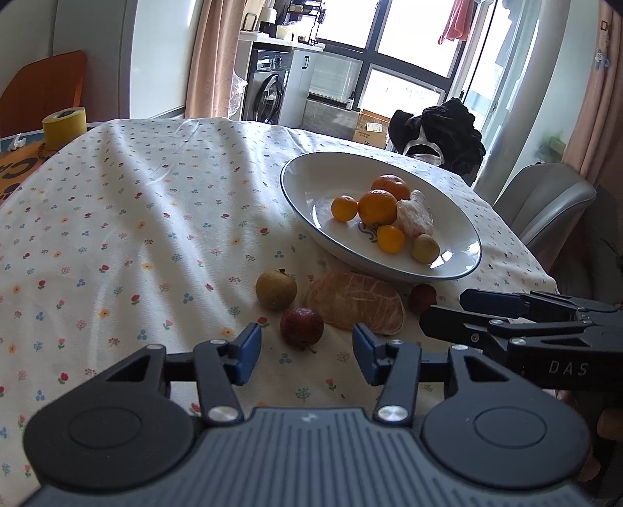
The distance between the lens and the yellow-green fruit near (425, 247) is 0.247 m.
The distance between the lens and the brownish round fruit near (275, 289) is 0.181 m.
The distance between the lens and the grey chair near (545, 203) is 0.840 m.
